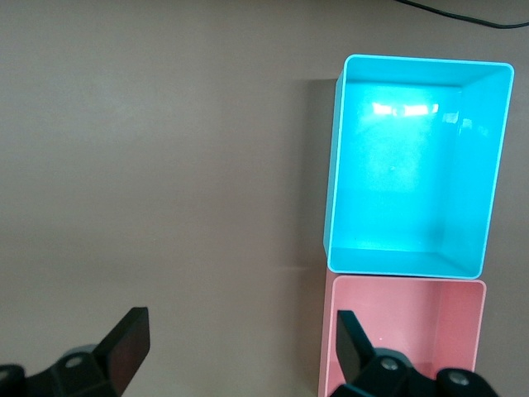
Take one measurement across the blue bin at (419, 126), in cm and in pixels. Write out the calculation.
Actual span ~ 32.4 cm
Edge pixels: (408, 275), (426, 59)
Span in the image = sqrt((426 - 408)**2 + (275 - 59)**2) = 217 px
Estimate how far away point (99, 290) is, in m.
0.607
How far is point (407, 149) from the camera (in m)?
0.566
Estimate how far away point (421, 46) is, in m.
0.538
